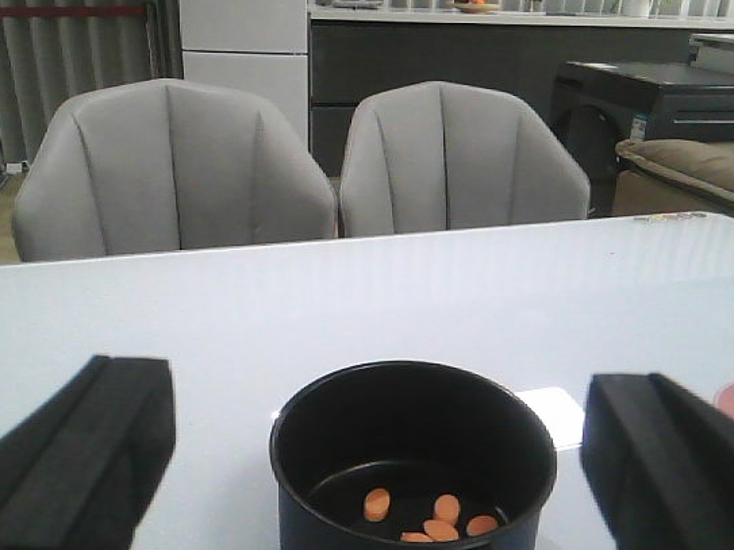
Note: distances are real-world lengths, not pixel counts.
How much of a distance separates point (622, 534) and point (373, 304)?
26.28 inches

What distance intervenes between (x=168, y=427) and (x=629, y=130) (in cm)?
215.7

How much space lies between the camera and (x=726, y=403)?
0.503 metres

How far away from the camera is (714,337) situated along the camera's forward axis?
2.330ft

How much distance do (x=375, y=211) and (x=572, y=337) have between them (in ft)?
1.792

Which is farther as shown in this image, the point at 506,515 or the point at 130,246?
the point at 130,246

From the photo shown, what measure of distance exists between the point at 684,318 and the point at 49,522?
0.785 meters

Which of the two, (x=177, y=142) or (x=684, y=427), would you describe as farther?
(x=177, y=142)

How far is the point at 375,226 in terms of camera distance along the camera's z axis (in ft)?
3.862

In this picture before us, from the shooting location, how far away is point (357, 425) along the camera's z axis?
19.03 inches

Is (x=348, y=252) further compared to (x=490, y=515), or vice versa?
(x=348, y=252)

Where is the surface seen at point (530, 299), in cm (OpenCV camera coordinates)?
(19.4, 2.9, 78.3)

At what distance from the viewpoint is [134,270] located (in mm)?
819

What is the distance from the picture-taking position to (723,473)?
8.0 centimetres

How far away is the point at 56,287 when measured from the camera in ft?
2.537

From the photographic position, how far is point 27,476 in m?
0.079

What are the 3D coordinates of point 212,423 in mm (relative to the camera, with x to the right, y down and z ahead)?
(-126, 121, 551)

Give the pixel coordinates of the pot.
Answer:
(412,435)
